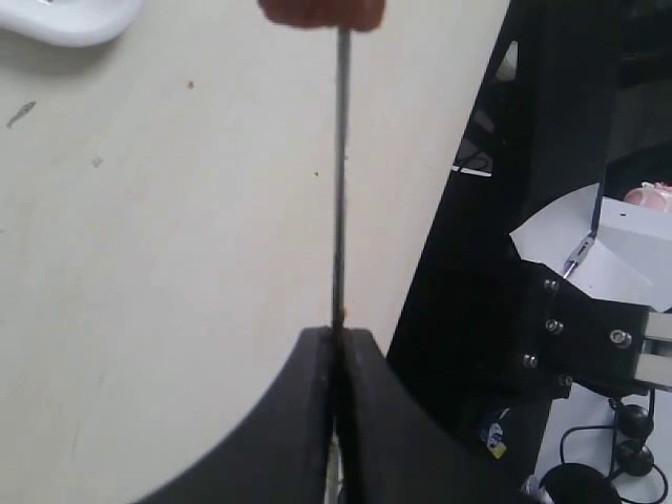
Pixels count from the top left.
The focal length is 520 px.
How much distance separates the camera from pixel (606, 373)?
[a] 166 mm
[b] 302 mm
[b]
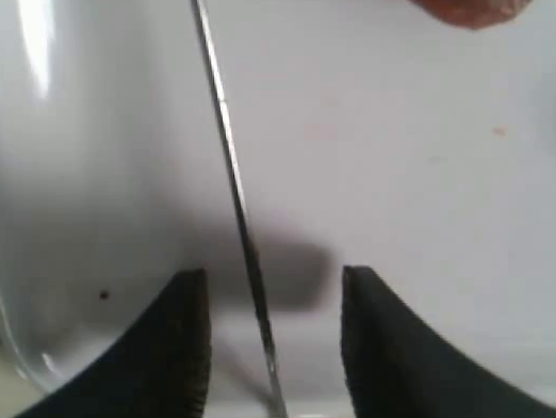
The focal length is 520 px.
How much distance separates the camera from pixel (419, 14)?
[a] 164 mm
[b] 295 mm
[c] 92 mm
[c]
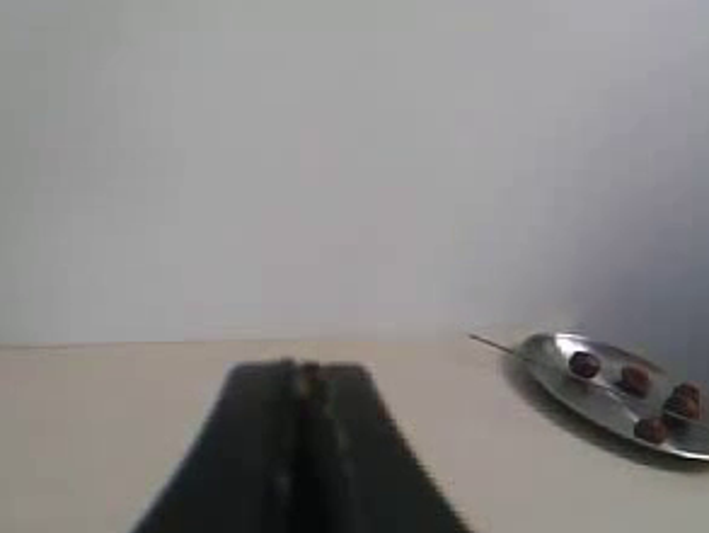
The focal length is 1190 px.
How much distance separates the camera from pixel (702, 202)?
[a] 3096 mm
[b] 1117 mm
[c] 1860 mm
[b]
